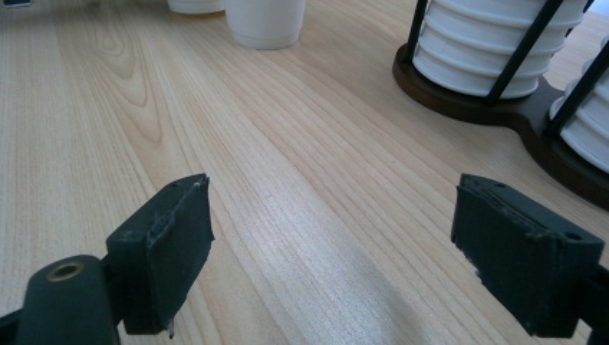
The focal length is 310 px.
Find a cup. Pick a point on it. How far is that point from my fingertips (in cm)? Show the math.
Where the fingertips would meet: pixel (328, 190), depth ~ 11.2 cm
Cup: pixel (265, 20), depth ~ 24.1 cm
Forward = object depth - fingertip depth = 24.1 - 11.2 = 12.9 cm
Right of the fingertips ~ -3.9 cm
Down from the fingertips ~ -12.4 cm
Straight-line distance = sqrt(forward**2 + right**2 + down**2) = sqrt(12.9**2 + (-3.9)**2 + (-12.4)**2) = 18.3 cm
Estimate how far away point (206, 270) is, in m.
0.125
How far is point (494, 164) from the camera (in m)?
0.176
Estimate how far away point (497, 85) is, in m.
0.185
